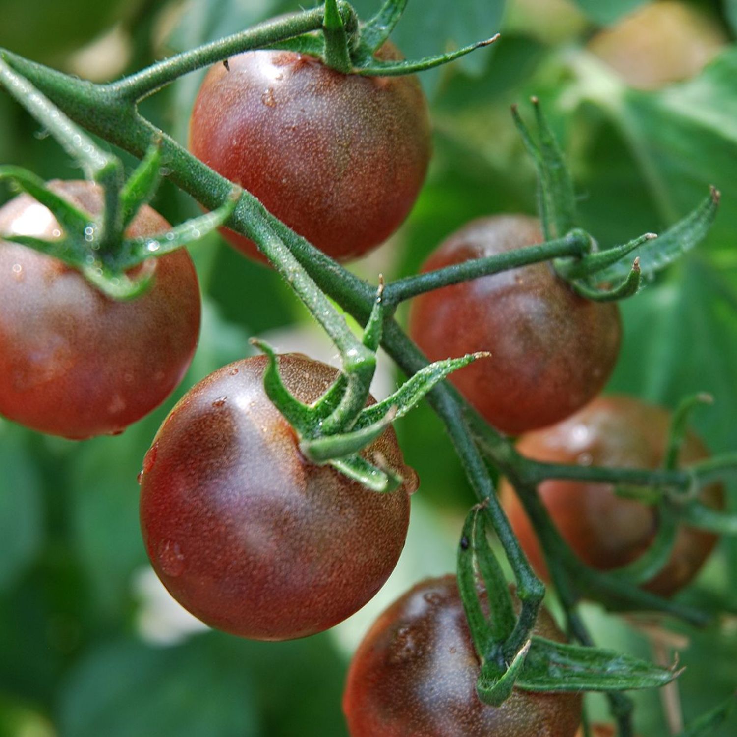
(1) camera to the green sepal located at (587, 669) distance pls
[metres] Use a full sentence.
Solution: The green sepal located at (587, 669) appears at a camera distance of 0.194 m.
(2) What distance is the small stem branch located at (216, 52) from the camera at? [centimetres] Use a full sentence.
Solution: From where the picture was taken, the small stem branch located at (216, 52) is about 18.4 cm away.
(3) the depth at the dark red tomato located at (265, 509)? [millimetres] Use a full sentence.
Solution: The dark red tomato located at (265, 509) appears at a camera distance of 176 mm.
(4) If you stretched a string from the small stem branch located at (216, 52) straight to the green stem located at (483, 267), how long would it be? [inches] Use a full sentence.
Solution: Measured in 3D, the distance from the small stem branch located at (216, 52) to the green stem located at (483, 267) is 1.7 in.
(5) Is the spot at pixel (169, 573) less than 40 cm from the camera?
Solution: Yes.
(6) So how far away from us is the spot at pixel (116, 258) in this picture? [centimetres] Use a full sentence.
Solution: The spot at pixel (116, 258) appears at a camera distance of 17.5 cm.
